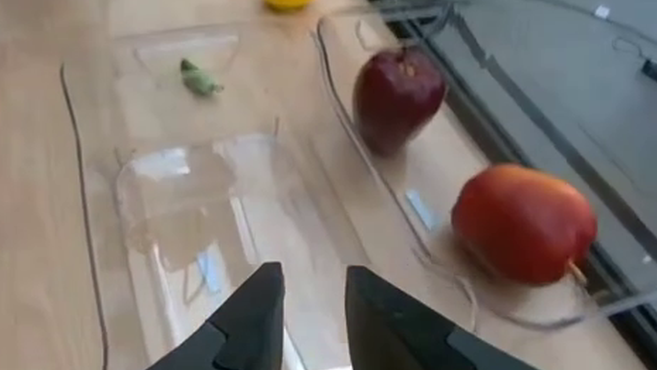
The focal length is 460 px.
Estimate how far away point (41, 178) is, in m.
0.359
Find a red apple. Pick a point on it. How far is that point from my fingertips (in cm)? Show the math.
Where the fingertips would meet: at (319, 283), depth ≈ 10.9 cm
Red apple: at (400, 84), depth ≈ 34.1 cm
Ahead = object depth - fingertip depth = 34.1 - 10.9 = 23.2 cm
Right of the fingertips ≈ 8.3 cm
Down from the fingertips ≈ -10.9 cm
Distance = √(ahead² + right² + down²) = √(23.2² + 8.3² + (-10.9)²) = 26.9 cm
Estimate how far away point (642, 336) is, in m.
0.315
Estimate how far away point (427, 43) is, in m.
0.481
